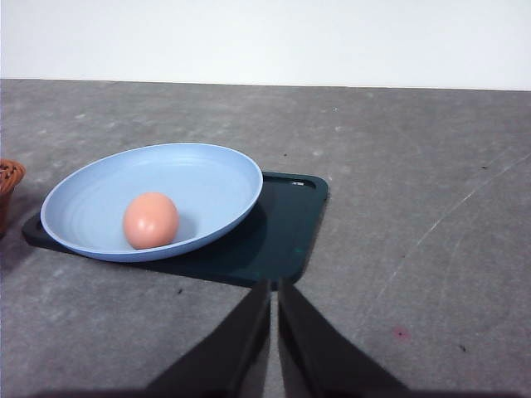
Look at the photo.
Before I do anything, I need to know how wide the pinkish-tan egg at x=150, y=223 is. 1.7 in.
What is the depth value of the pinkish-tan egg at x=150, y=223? 11.5 in.
